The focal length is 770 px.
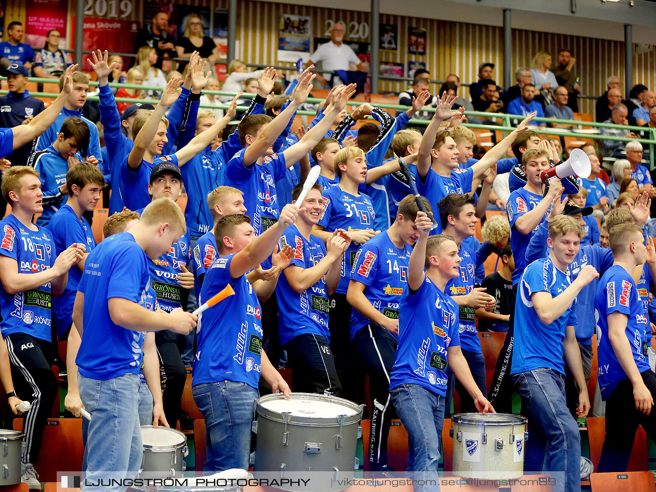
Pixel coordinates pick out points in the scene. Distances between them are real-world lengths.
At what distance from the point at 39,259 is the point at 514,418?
315 centimetres

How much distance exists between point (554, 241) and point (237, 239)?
2.25 m

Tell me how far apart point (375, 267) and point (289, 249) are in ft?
4.11

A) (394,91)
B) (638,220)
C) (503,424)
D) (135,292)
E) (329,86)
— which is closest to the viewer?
(135,292)

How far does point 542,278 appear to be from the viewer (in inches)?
198

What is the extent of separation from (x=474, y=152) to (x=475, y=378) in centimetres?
469

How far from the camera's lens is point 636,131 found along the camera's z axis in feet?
40.8

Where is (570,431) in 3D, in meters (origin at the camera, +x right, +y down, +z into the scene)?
(1.49, 1.14, 4.73)

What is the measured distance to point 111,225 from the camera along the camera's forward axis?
15.2ft

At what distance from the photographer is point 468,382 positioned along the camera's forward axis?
4791 millimetres

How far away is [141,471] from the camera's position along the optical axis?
149 inches

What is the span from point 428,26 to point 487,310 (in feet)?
37.9

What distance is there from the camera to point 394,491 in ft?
13.9

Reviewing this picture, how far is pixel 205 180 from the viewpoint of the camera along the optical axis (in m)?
6.58

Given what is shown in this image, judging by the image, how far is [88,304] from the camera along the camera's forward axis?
3.52m

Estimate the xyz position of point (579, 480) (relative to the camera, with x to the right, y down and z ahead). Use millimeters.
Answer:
(1525, 1423, 4696)

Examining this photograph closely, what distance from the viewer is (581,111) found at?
17.6 metres

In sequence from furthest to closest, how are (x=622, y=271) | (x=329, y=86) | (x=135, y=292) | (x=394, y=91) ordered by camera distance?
1. (x=394, y=91)
2. (x=329, y=86)
3. (x=622, y=271)
4. (x=135, y=292)

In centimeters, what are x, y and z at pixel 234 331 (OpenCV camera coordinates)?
(-51, 47, 422)

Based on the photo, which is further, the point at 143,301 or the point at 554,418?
the point at 554,418

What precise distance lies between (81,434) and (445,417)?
2706 mm

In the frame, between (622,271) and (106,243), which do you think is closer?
(106,243)

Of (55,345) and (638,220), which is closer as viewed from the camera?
(55,345)
